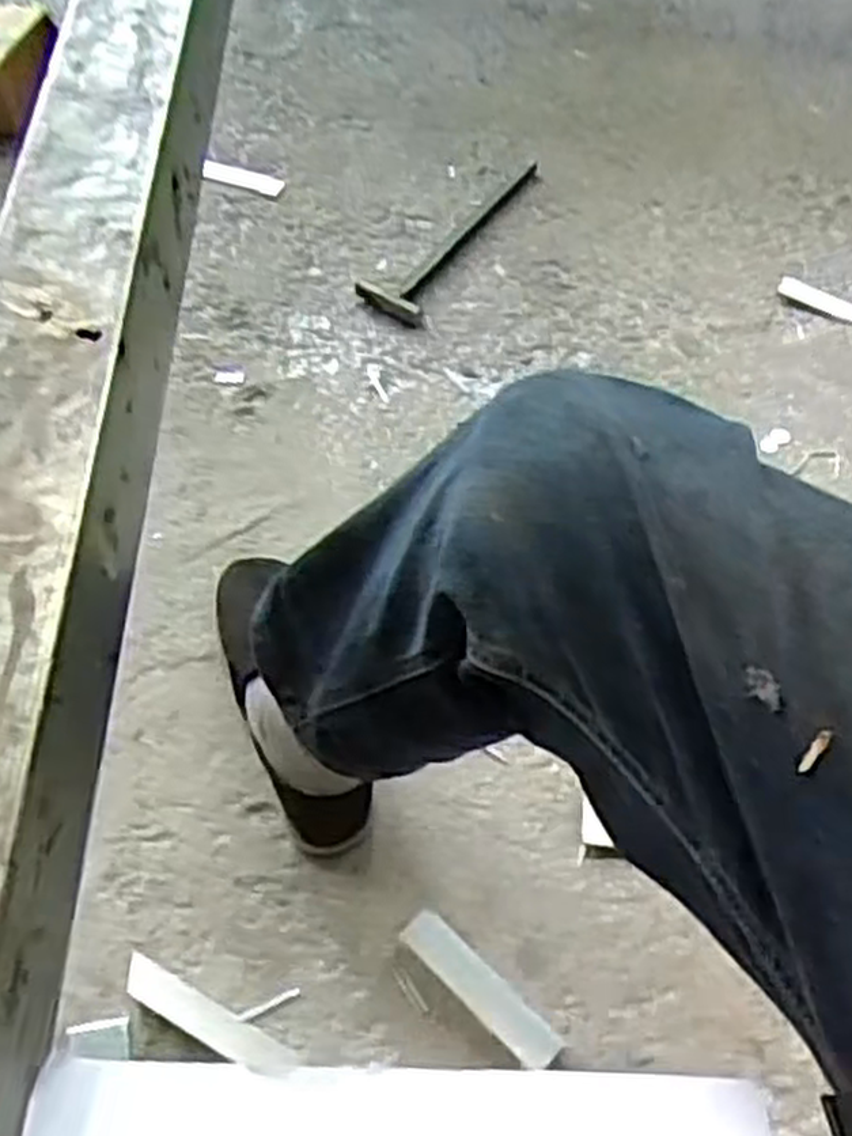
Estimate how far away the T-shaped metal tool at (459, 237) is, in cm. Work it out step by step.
Edge pixels: (356, 294), (537, 169)
True span across the view ≈ 26.3 cm
Span in pixels = √((537 - 356)² + (294 - 169)²) = 220 px
Focal length ≈ 1040 px
Distance from the camera = focal length × true span / span in pixels = 1040 × 26.3 / 220 = 124.3 cm
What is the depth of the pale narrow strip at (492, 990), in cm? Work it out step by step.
Edge pixels: (410, 920), (554, 1063)
True span across the view ≈ 15.0 cm
Span in pixels = √((554 - 410)² + (1063 - 920)²) = 203 px
Distance from the camera = focal length × true span / span in pixels = 1040 × 15.0 / 203 = 76.8 cm
